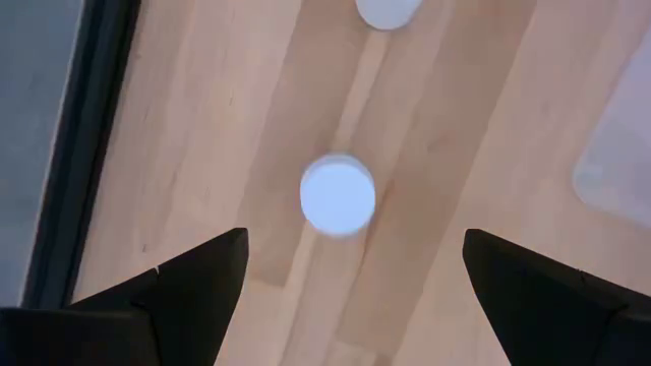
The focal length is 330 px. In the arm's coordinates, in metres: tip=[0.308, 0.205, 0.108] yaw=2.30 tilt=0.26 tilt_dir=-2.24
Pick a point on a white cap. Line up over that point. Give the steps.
White cap: pixel (338, 187)
Going straight down, the gripper lands at: (354, 215)
Gap right in the image: about -0.009 m
Gap up in the image: about 0.014 m
Image right, in the arm's axes = (cos(yaw), sin(yaw)) = (cos(2.30), sin(2.30)) = (-0.666, 0.746)
Image up, in the arm's axes = (-sin(yaw), cos(yaw)) = (-0.746, -0.666)
Move = gap right * image right + gap up * image up = -0.009 * (-0.666, 0.746) + 0.014 * (-0.746, -0.666) = (-0.004, -0.016) m
New position = tip + move = (0.308, 0.205) + (-0.004, -0.016) = (0.304, 0.189) m
Distance to move = sqrt((-0.004)^2 + (-0.016)^2) = 0.016 m
Lined up to begin with (within 0.02 m)? 0.016 < 0.02, so yes
